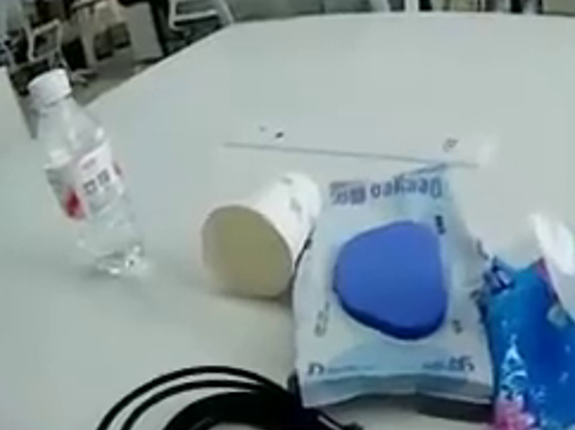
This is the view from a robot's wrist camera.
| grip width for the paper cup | 67 millimetres |
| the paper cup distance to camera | 338 millimetres |
